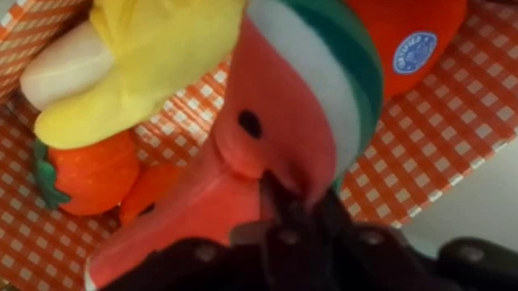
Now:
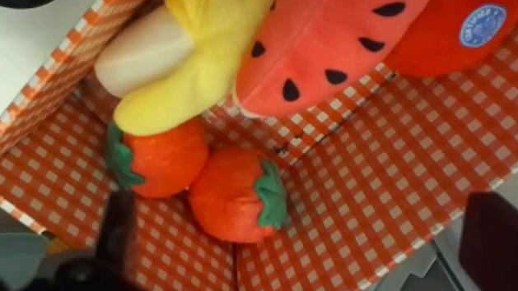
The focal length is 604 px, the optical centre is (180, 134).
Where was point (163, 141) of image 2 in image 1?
[87, 159]
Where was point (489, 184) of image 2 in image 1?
[408, 212]
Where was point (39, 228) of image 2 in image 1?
out of view
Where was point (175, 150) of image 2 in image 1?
[100, 168]
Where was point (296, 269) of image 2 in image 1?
out of view
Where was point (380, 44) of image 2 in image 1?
hidden
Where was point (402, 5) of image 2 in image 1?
hidden
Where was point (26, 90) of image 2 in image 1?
out of view
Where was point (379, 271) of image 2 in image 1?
out of view
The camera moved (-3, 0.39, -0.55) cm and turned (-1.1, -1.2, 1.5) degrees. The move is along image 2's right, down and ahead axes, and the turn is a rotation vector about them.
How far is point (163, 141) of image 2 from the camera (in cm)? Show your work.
Match in image 1: (87, 159)
Lens distortion: small
Corrected for the turn = (87, 159) rotated by (1.1, 1.2, -1.5) degrees = (100, 150)
Shift in x = 100 - 163 = -63 px
Pixels from centre = 100 - 180 = -80 px
Depth = (focal length * move right - pixels from centre * move ahead) / shift = (604 * (-3) - (-80) * (-0.55)) / (-63) = (-1812 - 44) / (-63) = -1856 / (-63) = 29.5 cm
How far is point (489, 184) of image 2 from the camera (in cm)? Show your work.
Match in image 1: (408, 212)
Lens distortion: small
Corrected for the turn = (408, 212) rotated by (1.1, 1.2, -1.5) degrees = (424, 195)
Shift in x = 424 - 489 = -65 px
Pixels from centre = 424 - 180 = 244 px
Depth = (focal length * move right - pixels from centre * move ahead) / shift = (604 * (-3) - 244 * (-0.55)) / (-65) = (-1812 - (-134.2)) / (-65) = -1677.8 / (-65) = 25.8 cm
